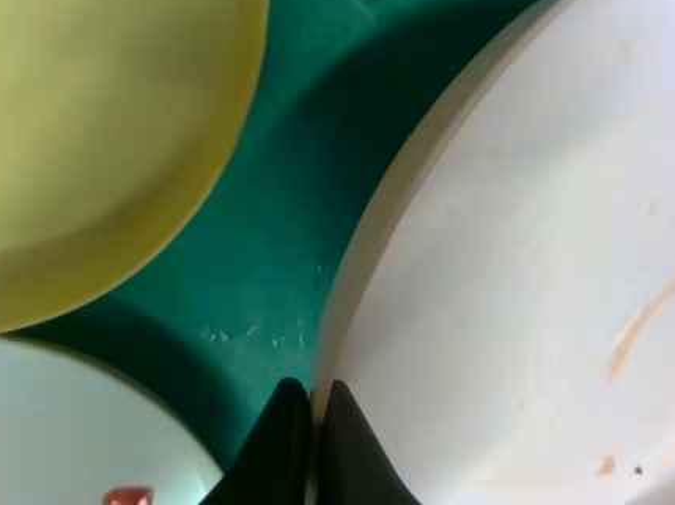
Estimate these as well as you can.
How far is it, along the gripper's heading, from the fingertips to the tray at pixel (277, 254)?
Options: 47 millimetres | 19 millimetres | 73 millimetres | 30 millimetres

73 millimetres

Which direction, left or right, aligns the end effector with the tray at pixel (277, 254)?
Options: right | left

left

